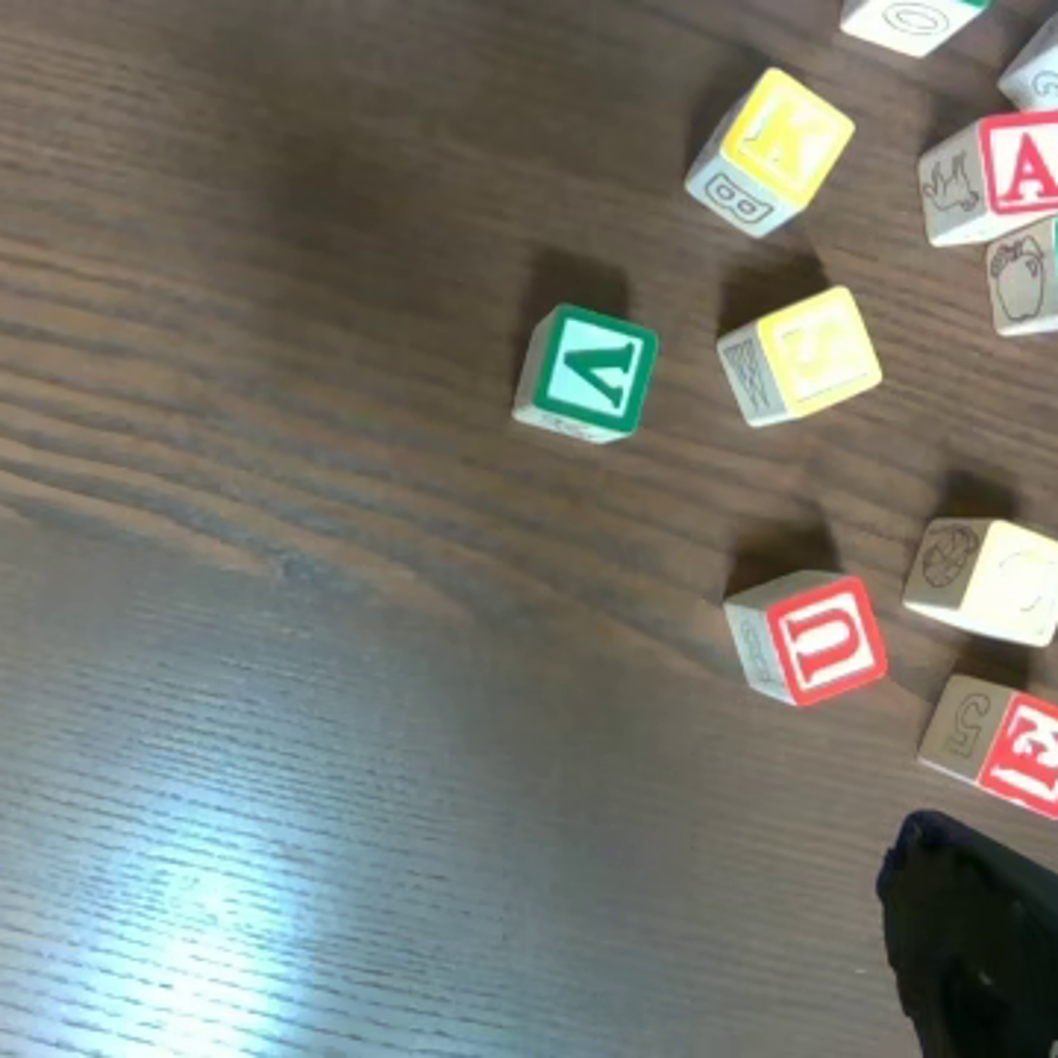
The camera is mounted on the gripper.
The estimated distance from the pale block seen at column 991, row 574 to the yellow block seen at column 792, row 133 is 14cm.
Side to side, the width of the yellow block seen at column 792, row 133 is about 3cm.
